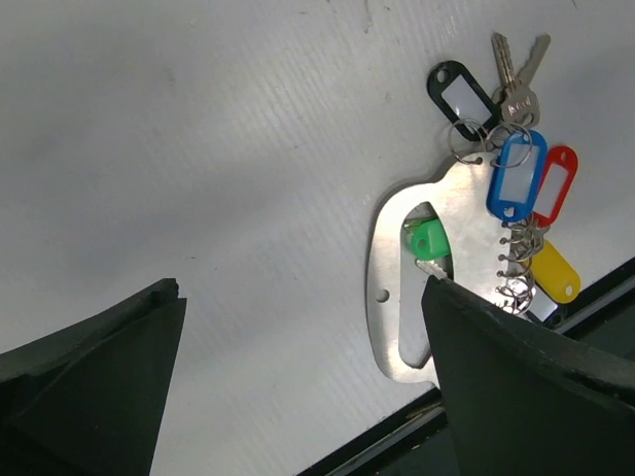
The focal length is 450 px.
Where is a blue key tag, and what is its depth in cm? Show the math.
Location: (517, 174)
Opposite edges: (506, 221), (527, 135)
Size in the image = sqrt((527 - 506)**2 + (221 - 135)**2) = 89 px
True size ~ 4.5 cm
Depth = focal length * true size / size in the image = 450 * 4.5 / 89 = 22.8 cm
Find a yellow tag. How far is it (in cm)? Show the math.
Location: (556, 277)
Opposite edges: (540, 286), (568, 262)
Size in the image = sqrt((568 - 540)**2 + (286 - 262)**2) = 37 px
True size ~ 2.3 cm
Depth = focal length * true size / size in the image = 450 * 2.3 / 37 = 28.0 cm
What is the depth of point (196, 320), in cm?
22.3
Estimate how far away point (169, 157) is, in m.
0.20
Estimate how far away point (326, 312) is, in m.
0.24
